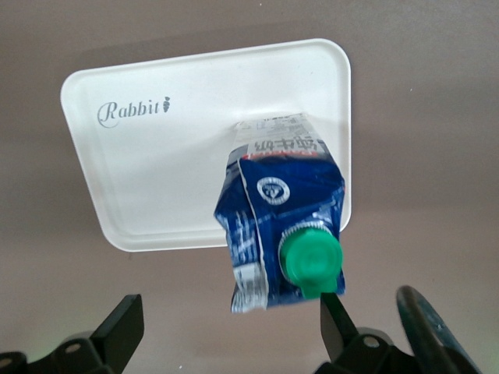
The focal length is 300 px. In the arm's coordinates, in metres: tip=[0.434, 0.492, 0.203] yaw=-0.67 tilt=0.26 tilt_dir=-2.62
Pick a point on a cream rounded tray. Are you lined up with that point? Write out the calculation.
Cream rounded tray: pixel (156, 171)
Spot straight below the gripper: (231, 298)
Gap right in the picture ≈ -0.116 m
Gap up in the picture ≈ 0.011 m
Picture right, in the arm's axes = (cos(yaw), sin(yaw)) = (cos(-0.67), sin(-0.67)) = (0.784, -0.621)
Picture up, in the arm's axes = (-sin(yaw), cos(yaw)) = (0.621, 0.784)
Move = gap right * picture right + gap up * picture up = -0.116 * (0.784, -0.621) + 0.011 * (0.621, 0.784) = (-0.084, 0.081) m
New position = tip + move = (0.434, 0.492) + (-0.084, 0.081) = (0.350, 0.573) m
Length of the move = sqrt((-0.084)^2 + 0.081^2) = 0.117 m
Lined up (within 0.02 m)? 0.117 >= 0.02, so no
